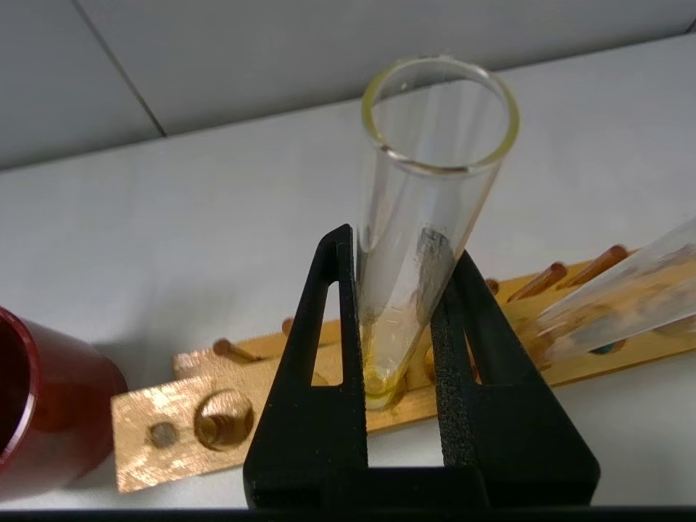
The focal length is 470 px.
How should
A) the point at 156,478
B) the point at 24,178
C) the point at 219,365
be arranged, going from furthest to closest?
the point at 24,178 > the point at 219,365 > the point at 156,478

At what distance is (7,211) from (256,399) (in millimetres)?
255

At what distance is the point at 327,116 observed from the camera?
331 millimetres

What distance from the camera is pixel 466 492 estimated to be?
2.41 inches

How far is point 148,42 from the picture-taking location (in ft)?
0.856

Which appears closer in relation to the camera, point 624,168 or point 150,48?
point 150,48

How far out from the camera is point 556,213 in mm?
296

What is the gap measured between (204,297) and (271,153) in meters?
0.108

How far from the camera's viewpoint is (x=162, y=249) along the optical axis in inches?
11.76

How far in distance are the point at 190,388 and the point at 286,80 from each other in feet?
0.703

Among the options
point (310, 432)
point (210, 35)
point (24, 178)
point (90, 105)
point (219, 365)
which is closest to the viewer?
point (310, 432)

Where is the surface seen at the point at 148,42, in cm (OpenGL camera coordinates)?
(-11.2, 12.3, -26.1)

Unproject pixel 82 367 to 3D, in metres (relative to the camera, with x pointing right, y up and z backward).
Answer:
(-0.123, -0.050, -0.217)

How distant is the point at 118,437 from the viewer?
0.174 m

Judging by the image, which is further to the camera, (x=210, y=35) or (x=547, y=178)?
(x=547, y=178)

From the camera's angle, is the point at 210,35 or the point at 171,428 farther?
the point at 210,35

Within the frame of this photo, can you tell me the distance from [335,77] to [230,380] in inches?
8.67

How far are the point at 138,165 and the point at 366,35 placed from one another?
0.177 m

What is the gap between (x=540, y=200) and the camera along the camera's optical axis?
0.299 metres

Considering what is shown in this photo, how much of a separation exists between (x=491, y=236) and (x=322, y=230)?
106mm

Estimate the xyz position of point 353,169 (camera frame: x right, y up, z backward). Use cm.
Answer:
(0.4, 6.2, -31.4)

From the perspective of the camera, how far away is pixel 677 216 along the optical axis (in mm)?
290

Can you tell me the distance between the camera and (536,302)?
19.3 cm
